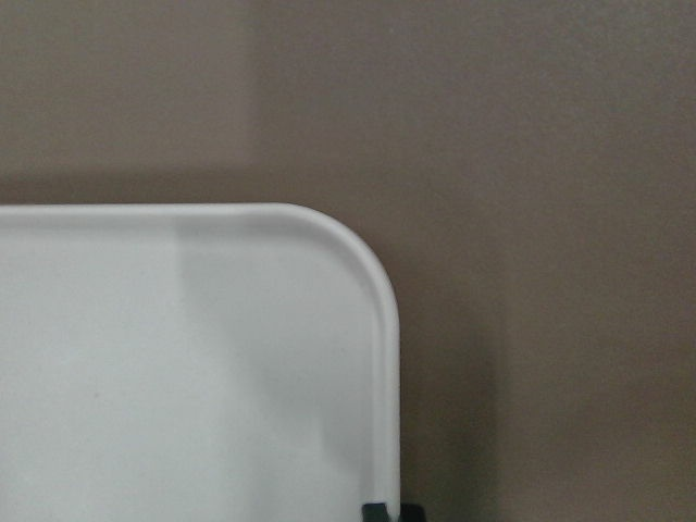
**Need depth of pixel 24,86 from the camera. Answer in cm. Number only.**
18.4

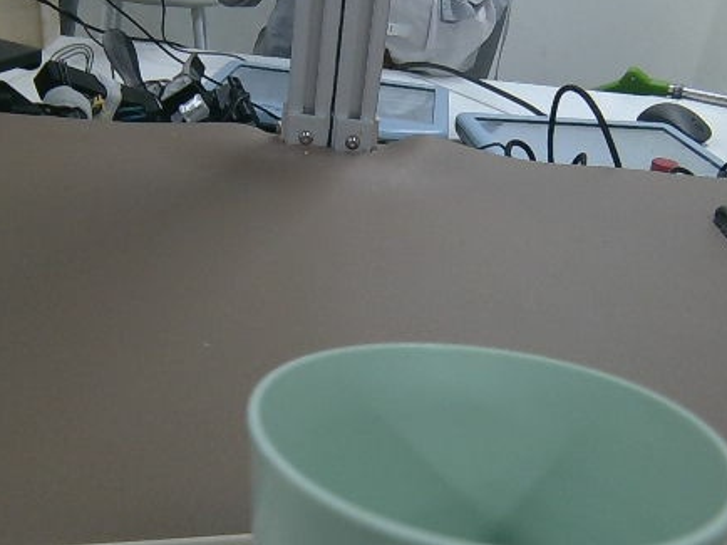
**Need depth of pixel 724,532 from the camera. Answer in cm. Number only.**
10.8

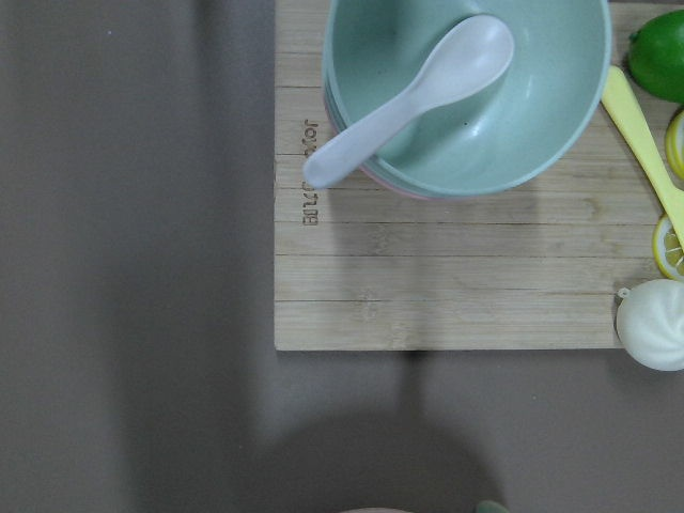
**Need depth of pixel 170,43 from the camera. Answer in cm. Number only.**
33.6

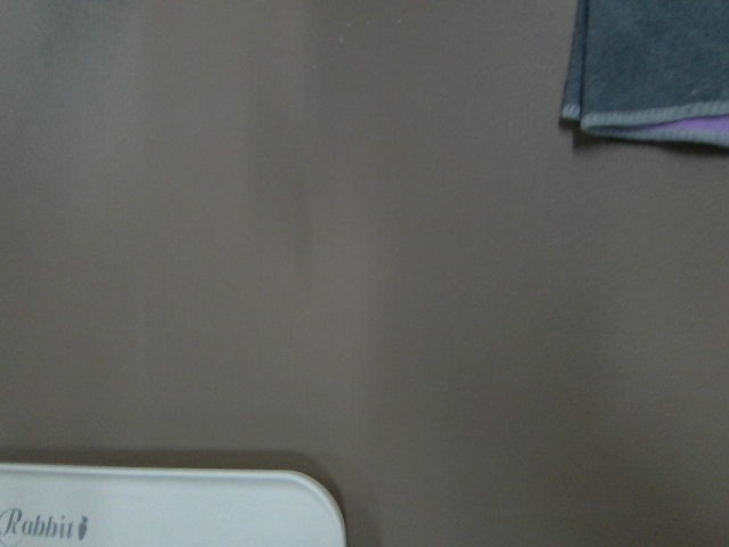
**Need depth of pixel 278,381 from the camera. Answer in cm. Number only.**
31.3

